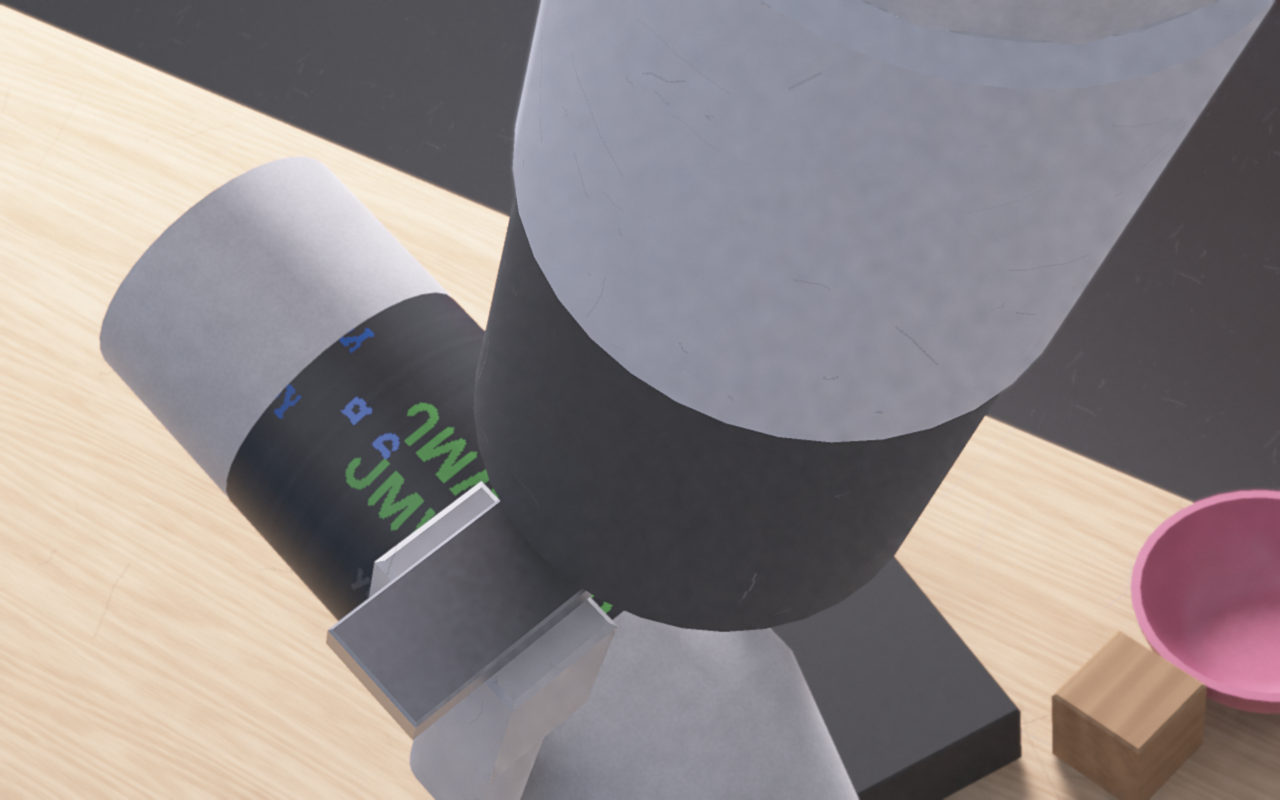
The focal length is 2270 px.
Now determine: the spot at pixel 1162,219 or the cube near 1128,719, which is farther from the camera?

the spot at pixel 1162,219

Can you tell how far the spot at pixel 677,798 is from the camera?

~40.2 centimetres

From the camera, how far is the spot at pixel 1220,577?

~74.1 centimetres

Say whether the spot at pixel 1182,492 sits closer to the lens than the spot at pixel 943,633 does.

no

What distance separates the cube near 1128,719 from the spot at pixel 1220,577?

~8.5 centimetres

Along the viewing direction, how far away is the spot at pixel 1093,394?

~170.8 centimetres

Estimate the camera's range to the spot at pixel 614,612.

~41.0 centimetres

Can you measure the spot at pixel 1162,219 to the spot at pixel 943,633?

~117.9 centimetres

